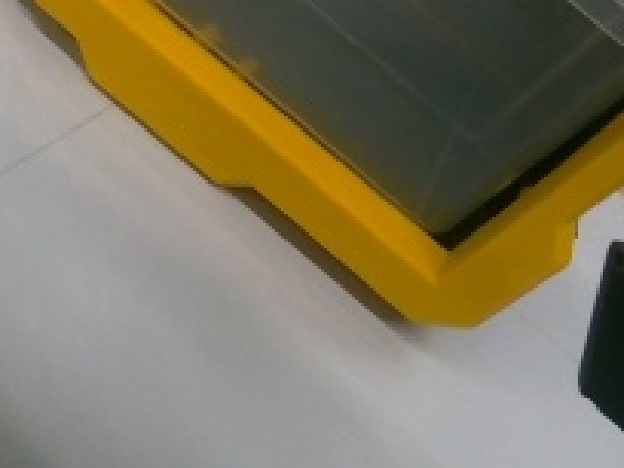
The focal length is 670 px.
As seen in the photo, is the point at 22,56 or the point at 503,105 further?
the point at 22,56

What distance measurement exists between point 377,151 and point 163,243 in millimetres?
60

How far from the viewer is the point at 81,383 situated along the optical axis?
13.4 centimetres

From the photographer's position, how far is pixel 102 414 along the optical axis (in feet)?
0.436

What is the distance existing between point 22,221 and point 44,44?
0.067 m

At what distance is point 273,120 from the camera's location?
0.179m

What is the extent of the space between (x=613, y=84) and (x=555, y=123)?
0.013m

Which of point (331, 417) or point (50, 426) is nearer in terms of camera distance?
point (50, 426)

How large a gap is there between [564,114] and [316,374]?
8.4 centimetres

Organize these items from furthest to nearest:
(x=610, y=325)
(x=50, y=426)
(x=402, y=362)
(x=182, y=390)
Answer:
(x=402, y=362) > (x=182, y=390) > (x=50, y=426) > (x=610, y=325)

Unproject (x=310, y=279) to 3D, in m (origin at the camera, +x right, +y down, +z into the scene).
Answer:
(-0.001, 0.013, 0.193)

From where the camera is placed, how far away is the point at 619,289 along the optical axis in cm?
9.1

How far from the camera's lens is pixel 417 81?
0.161m

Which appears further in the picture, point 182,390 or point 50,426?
point 182,390

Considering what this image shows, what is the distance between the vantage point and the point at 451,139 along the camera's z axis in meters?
0.166

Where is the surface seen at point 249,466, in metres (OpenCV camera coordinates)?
(-0.014, 0.052, 0.147)

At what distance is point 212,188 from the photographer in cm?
19.1

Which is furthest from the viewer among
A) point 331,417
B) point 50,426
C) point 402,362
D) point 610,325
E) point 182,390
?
point 402,362

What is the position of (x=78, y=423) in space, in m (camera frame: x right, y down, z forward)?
(-0.047, 0.039, 0.129)

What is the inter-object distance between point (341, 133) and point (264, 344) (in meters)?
0.058

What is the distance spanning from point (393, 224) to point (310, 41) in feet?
0.171

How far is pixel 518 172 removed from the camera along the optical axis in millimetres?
165

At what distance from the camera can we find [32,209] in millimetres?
152
